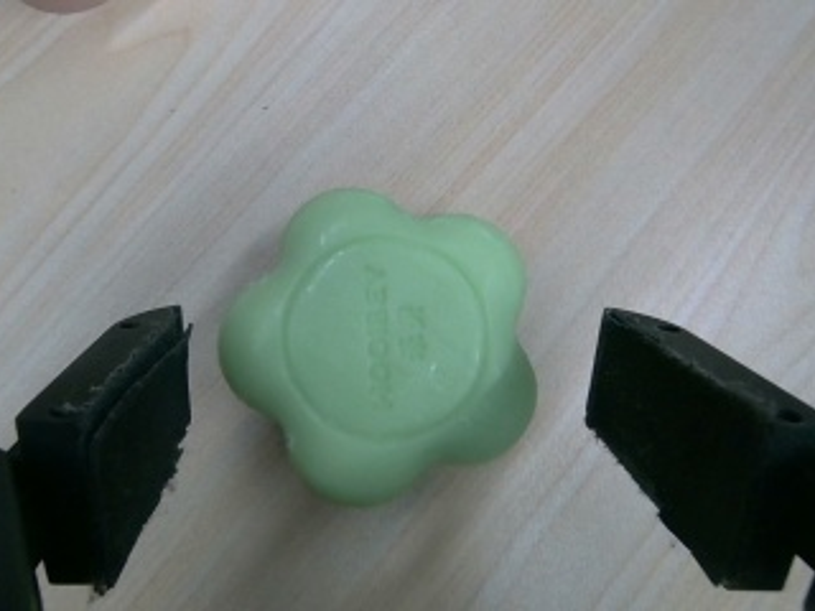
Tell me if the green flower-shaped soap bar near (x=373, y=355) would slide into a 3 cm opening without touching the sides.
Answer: nope
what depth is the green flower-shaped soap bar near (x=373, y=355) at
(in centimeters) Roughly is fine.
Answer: approx. 10 cm
